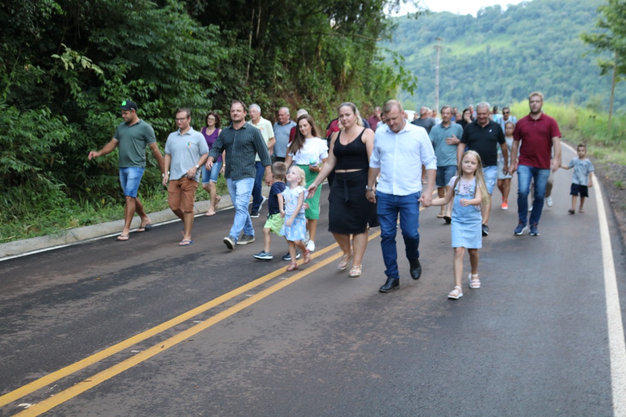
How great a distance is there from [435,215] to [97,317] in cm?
812

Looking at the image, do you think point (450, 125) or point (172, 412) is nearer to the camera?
point (172, 412)

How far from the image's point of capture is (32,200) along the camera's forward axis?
460 inches

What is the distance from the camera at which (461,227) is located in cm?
716

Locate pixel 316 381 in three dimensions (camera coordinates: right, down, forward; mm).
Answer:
(27, 1182, 4699)

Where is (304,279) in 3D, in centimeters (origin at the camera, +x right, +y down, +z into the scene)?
(-10, 80, 774)

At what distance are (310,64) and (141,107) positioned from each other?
567 inches

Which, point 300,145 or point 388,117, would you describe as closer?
point 388,117

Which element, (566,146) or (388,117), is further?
(566,146)

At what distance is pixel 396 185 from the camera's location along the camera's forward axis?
715 cm

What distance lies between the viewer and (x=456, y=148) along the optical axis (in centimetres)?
1223

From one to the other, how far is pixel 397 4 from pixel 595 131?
22.6 m

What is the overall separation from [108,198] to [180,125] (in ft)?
13.5

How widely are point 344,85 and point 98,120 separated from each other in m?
20.6

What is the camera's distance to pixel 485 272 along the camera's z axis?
8.10 meters

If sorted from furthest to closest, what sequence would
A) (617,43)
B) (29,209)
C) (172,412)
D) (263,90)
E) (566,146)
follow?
1. (566,146)
2. (617,43)
3. (263,90)
4. (29,209)
5. (172,412)

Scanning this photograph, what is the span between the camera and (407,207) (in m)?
7.19

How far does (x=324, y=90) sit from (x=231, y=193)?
66.9 ft

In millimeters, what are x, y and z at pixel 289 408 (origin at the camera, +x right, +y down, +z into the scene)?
(-147, 1241, 4266)

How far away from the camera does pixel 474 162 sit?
724 centimetres

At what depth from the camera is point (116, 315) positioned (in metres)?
6.30

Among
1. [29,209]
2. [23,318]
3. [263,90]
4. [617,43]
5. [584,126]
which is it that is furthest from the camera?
[584,126]

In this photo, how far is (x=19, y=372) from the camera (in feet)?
15.9
